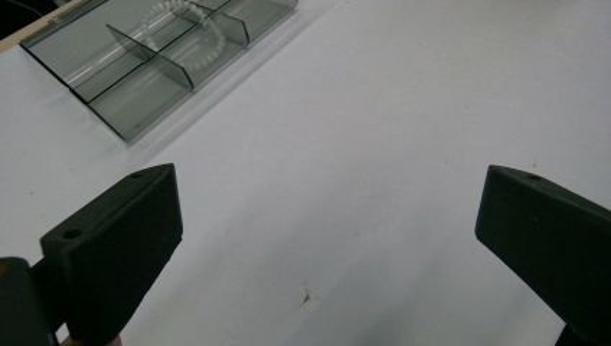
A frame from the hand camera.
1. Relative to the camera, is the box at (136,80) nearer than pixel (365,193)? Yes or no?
no
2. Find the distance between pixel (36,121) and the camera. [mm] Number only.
251
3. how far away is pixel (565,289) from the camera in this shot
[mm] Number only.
70
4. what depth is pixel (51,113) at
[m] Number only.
0.254
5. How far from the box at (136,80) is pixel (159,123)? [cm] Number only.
5.5
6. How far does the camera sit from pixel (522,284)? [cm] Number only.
13.4
